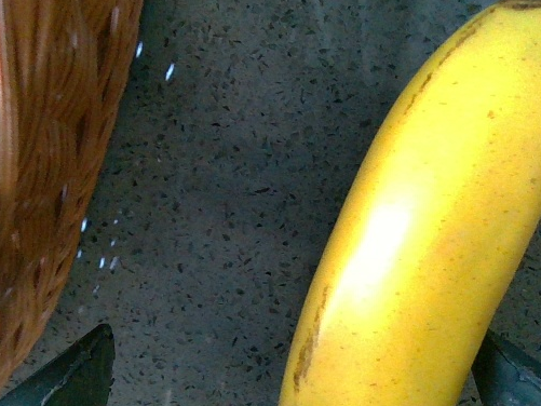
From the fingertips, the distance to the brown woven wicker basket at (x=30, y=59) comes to 7.5 centimetres.
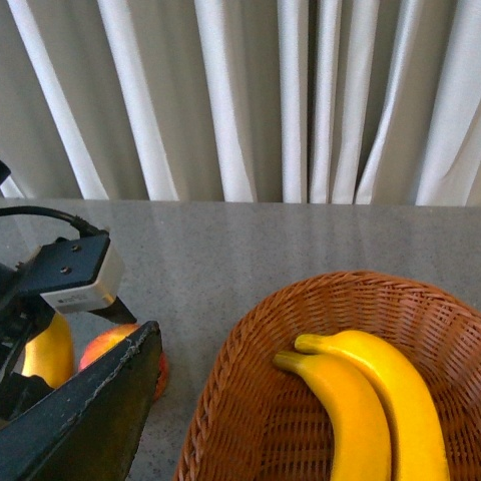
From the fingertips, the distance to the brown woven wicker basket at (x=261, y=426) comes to 24.3 centimetres.
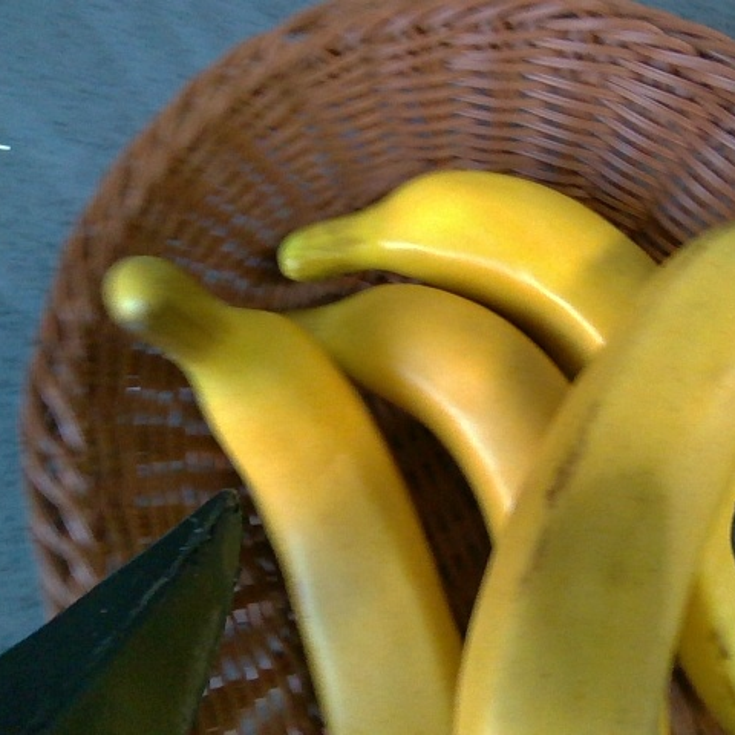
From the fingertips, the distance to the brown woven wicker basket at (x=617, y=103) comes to 15.3 centimetres.
